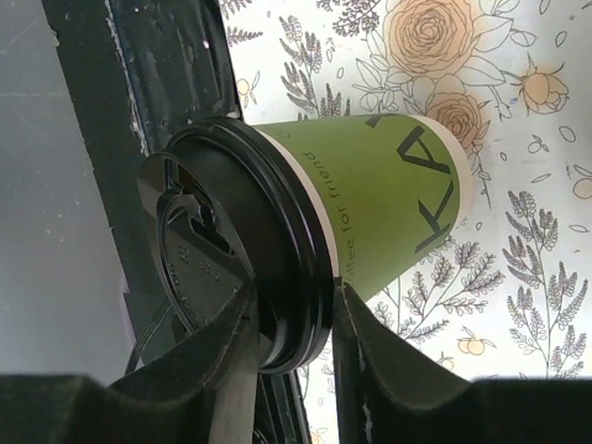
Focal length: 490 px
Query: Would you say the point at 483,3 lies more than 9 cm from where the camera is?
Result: yep
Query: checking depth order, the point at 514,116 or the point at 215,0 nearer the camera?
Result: Between the point at 514,116 and the point at 215,0, the one more in the foreground is the point at 514,116.
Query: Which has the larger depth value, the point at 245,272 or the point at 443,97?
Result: Between the point at 245,272 and the point at 443,97, the more distant from the lens is the point at 443,97.
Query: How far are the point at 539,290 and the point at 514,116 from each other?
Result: Taking depth into account, the point at 539,290 and the point at 514,116 are 8.5 cm apart.
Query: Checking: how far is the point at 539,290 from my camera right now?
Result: Looking through the camera, the point at 539,290 is about 23.4 cm away.
